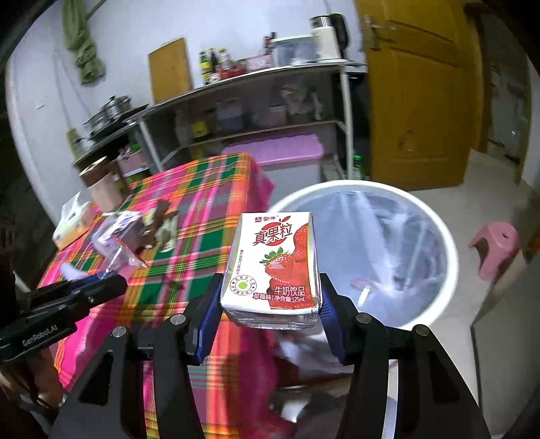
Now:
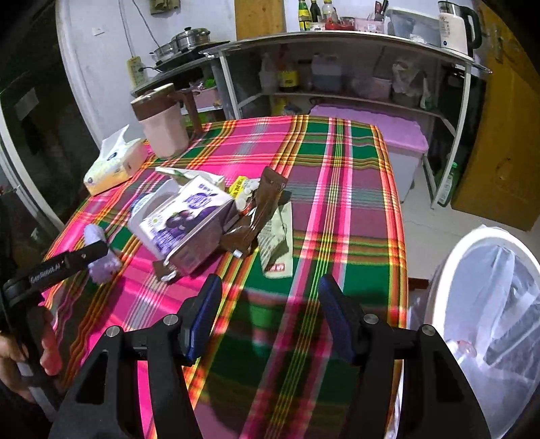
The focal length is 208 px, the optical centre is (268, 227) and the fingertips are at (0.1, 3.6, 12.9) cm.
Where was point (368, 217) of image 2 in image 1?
[220, 209]
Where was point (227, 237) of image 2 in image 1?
[141, 238]
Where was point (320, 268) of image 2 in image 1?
[188, 241]
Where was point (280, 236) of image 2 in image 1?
[167, 231]
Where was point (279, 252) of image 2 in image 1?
[167, 239]
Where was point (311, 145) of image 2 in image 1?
[196, 180]
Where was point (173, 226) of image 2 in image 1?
[114, 235]
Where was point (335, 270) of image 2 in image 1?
[195, 240]
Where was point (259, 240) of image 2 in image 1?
[157, 236]
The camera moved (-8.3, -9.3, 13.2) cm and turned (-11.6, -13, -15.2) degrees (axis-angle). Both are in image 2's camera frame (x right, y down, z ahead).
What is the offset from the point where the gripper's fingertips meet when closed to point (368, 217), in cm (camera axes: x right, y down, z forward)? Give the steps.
Match in image 1: (220, 209)
Lens distortion: too large to triangulate
Depth ≈ 18.2 cm
Right of the camera ≈ 9.5 cm
Down from the camera ≈ -0.9 cm
From the fingertips = (right, down, depth) - fingertips = (9.5, -0.9, 18.2) - (0.1, 3.6, 12.9) = (9.4, -4.5, 5.3) cm
Would closing now pinch that exact spot? no
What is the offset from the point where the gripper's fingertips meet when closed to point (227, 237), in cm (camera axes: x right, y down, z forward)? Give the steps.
Match in image 1: (141, 238)
Lens distortion: too large to triangulate
Depth ≈ 17.1 cm
Right of the camera = (x - centre x) · depth / focal length = (227 - 268) · 17.1 / 208 = -3.4 cm
Down from the camera = (y - centre y) · depth / focal length = (237 - 227) · 17.1 / 208 = 0.8 cm
From the fingertips = (right, down, depth) - fingertips = (-3.4, 0.8, 17.1) - (0.1, 3.6, 12.9) = (-3.5, -2.8, 4.2) cm
Would closing now pinch that exact spot? no
